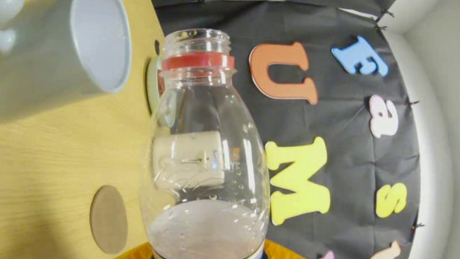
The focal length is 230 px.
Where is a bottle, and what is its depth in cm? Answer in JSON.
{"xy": [203, 185], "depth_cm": 8.9}
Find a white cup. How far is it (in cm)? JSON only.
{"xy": [66, 24], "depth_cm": 6.7}
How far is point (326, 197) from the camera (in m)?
0.85
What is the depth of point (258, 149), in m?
0.10
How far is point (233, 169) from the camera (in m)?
0.09
